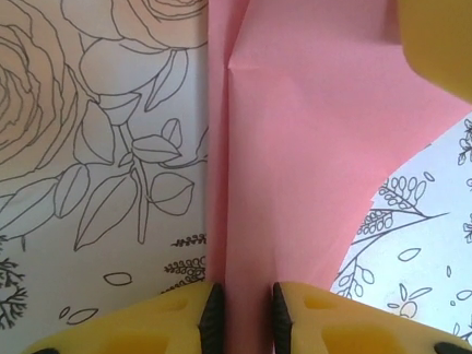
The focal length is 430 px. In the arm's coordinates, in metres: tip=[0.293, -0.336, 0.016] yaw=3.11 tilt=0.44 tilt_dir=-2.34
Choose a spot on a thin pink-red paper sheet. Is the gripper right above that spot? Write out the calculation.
Thin pink-red paper sheet: at (319, 107)
Where the gripper would land: (243, 295)
Offset right in the image ≈ 0.019 m
Offset up in the image ≈ 0.042 m
Image right, in the arm's axes = (cos(yaw), sin(yaw)) = (cos(3.11), sin(3.11)) = (-1.000, 0.032)
Image up, in the arm's axes = (-sin(yaw), cos(yaw)) = (-0.032, -1.000)
Move = offset right × image right + offset up × image up = 0.019 × (-1.000, 0.032) + 0.042 × (-0.032, -1.000) = (-0.020, -0.041) m
Goal = tip + move = (0.293, -0.336) + (-0.020, -0.041) = (0.273, -0.377) m
Distance to move = √((-0.020)² + (-0.041)²) = 0.046 m
Lined up (within 0.02 m)? 0.046 ≥ 0.02, so no
